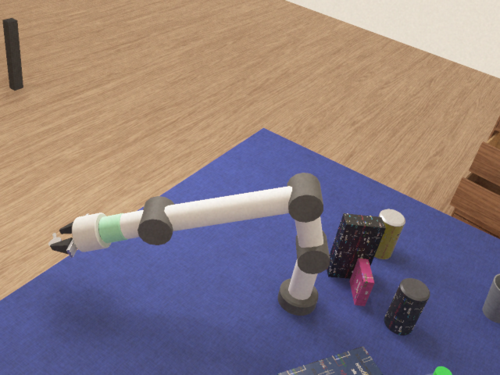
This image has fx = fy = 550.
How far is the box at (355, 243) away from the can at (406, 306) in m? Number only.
0.19
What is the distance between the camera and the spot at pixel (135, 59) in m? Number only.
4.16
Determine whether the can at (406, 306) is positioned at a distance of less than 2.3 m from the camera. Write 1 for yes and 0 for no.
1
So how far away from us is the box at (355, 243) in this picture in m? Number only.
1.28
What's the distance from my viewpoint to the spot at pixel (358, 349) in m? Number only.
1.09
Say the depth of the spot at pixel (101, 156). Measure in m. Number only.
3.09
